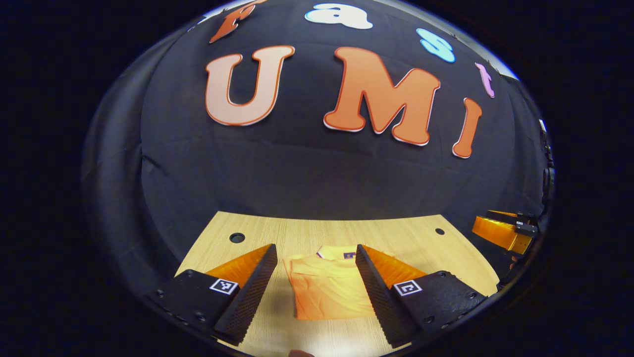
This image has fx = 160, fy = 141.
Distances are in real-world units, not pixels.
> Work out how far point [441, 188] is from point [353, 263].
about 49.7 centimeters
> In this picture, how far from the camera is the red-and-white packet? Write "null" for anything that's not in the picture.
null
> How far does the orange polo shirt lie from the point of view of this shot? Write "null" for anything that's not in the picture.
about 30.5 centimeters
